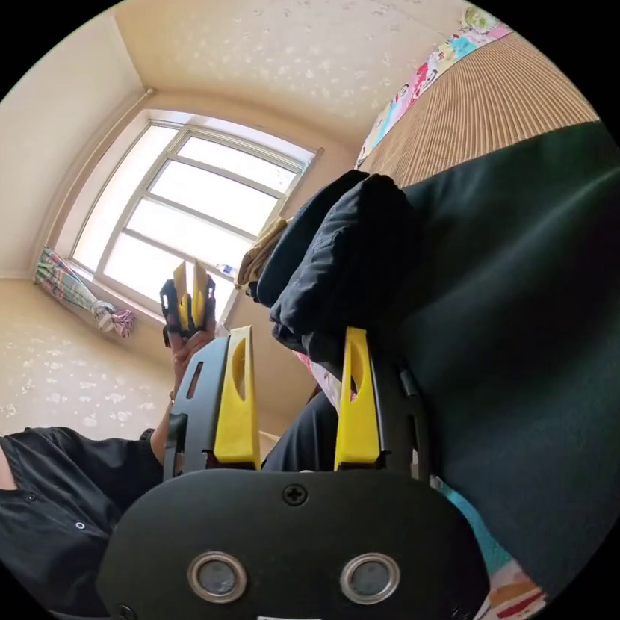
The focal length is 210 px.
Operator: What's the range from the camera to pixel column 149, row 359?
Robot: Pixel column 149, row 359 lies at roughly 147.6 cm from the camera.
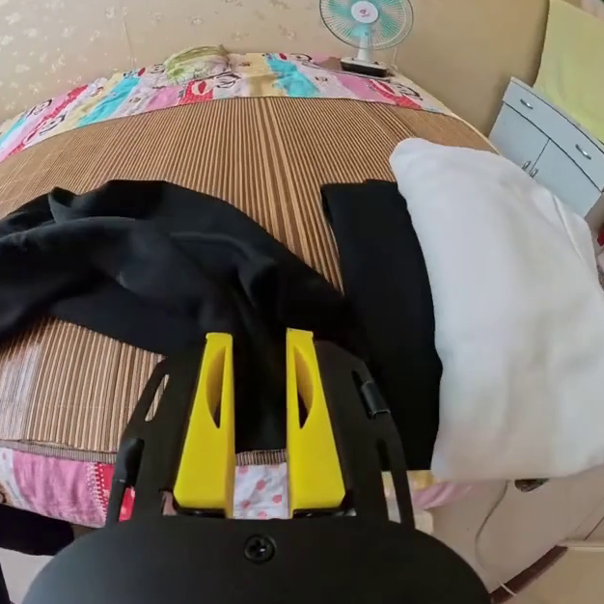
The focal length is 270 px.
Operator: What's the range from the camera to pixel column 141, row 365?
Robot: Pixel column 141, row 365 lies at roughly 23.6 cm from the camera.
